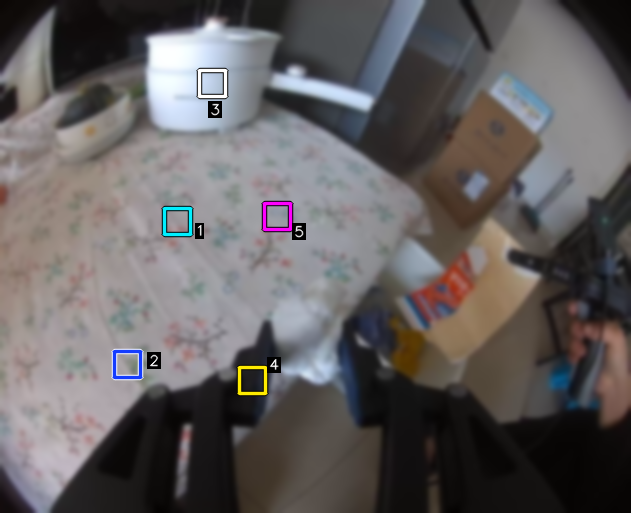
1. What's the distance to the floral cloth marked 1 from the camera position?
The camera is 23.3 cm from the floral cloth marked 1.
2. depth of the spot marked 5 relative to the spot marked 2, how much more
Something like 12.6 cm.
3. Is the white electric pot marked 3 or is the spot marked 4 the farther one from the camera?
It's the white electric pot marked 3.
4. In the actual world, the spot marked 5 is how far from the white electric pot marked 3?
That's roughly 22.8 cm.
